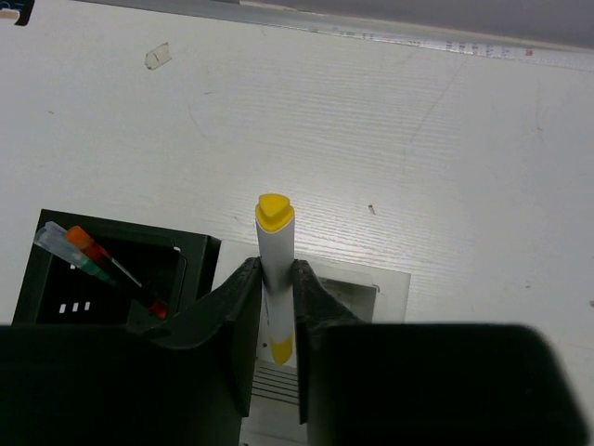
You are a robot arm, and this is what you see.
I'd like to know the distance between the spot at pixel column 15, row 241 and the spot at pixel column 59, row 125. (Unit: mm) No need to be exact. approx. 123 millimetres
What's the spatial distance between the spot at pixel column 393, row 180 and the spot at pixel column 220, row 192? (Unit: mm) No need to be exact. approx. 163 millimetres
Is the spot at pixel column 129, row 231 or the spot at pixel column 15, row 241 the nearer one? the spot at pixel column 129, row 231
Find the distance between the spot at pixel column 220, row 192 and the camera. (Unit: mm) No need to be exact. approx. 347 millimetres
